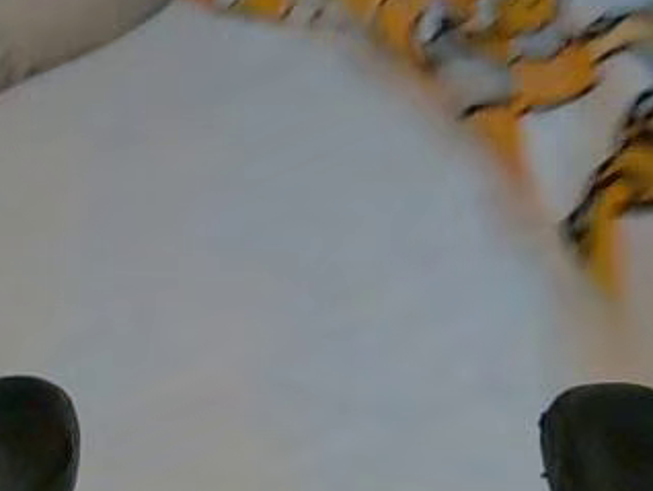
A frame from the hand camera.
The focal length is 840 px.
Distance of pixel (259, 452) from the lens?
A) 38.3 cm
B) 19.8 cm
A
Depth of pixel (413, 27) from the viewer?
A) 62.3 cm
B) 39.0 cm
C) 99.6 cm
A
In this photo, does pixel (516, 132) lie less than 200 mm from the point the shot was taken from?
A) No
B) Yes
A
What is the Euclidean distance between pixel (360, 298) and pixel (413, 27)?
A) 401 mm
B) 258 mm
B
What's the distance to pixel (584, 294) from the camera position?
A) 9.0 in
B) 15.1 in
B
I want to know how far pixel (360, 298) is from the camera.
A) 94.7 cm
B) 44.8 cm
B
